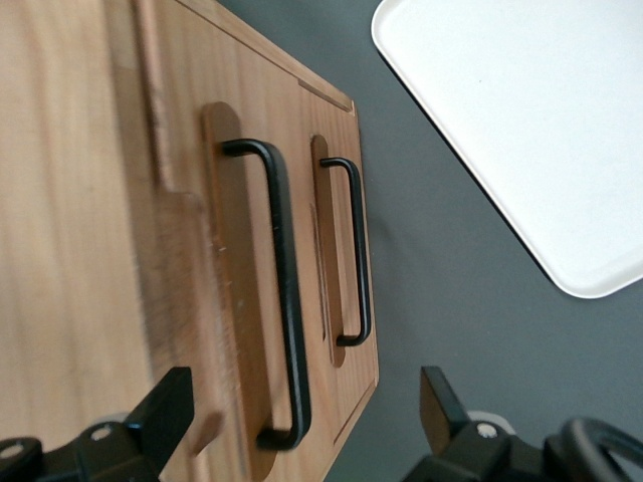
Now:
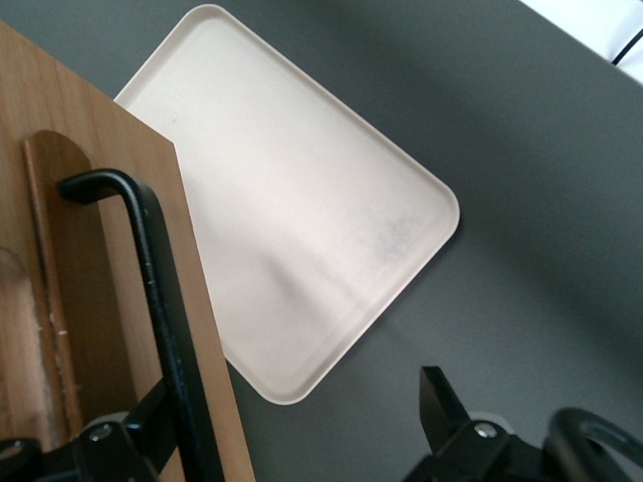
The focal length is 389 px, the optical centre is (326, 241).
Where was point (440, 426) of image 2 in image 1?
on the gripper
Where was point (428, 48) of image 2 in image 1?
out of view
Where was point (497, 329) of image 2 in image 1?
out of view
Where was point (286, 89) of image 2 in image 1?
out of view
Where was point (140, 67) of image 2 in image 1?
out of view
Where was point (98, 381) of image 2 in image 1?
moved
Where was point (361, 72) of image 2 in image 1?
out of view
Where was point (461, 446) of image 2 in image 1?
on the gripper
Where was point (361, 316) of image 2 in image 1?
out of view
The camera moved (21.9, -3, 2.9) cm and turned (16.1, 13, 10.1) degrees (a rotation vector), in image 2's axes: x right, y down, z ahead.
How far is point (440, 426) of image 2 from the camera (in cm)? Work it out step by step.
Same point in image 1: it moves with the camera, so can't triangulate
Depth by eye: about 11.1 cm
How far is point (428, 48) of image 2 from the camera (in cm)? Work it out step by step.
Same point in image 1: out of view, so can't triangulate
Depth by eye: about 39.5 cm
